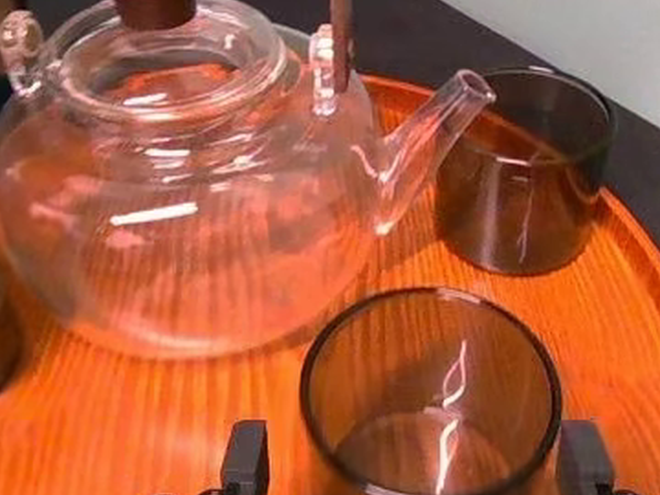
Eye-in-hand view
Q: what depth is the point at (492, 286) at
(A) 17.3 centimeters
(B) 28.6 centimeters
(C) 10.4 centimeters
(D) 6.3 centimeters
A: (B)
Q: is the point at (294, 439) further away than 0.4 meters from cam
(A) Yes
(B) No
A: (B)
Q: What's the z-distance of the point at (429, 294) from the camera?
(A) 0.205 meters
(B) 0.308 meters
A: (A)
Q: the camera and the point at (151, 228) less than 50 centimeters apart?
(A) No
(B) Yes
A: (B)
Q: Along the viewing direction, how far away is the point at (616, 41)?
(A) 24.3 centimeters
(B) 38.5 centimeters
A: (B)
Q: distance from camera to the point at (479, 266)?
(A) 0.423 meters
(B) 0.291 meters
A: (B)
